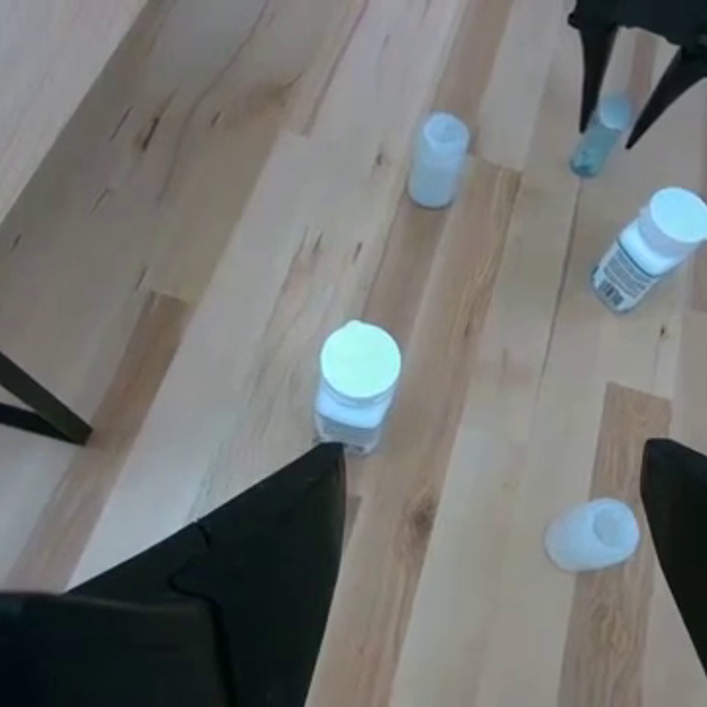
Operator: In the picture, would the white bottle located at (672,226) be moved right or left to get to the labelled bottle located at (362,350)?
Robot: left
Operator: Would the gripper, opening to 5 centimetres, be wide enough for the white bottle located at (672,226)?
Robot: Yes.
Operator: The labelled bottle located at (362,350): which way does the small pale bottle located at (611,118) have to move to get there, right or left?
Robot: left
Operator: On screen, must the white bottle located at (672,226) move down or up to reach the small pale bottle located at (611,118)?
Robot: up
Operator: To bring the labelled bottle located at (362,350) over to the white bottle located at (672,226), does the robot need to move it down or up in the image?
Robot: up
